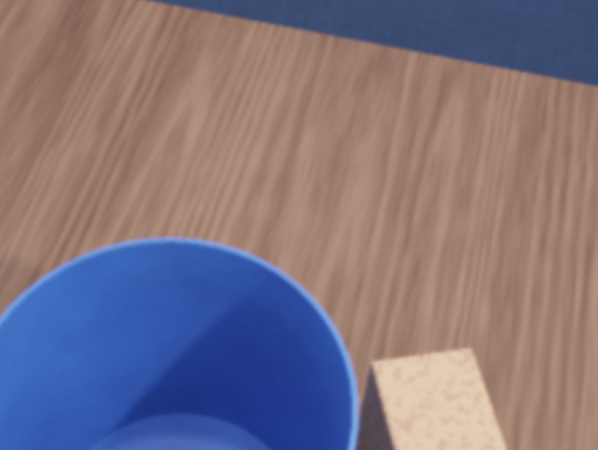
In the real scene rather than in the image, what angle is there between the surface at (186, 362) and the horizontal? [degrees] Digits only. 86
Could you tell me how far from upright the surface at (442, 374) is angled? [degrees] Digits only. 90
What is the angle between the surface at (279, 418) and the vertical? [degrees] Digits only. 5
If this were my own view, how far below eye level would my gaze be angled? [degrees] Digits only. 53
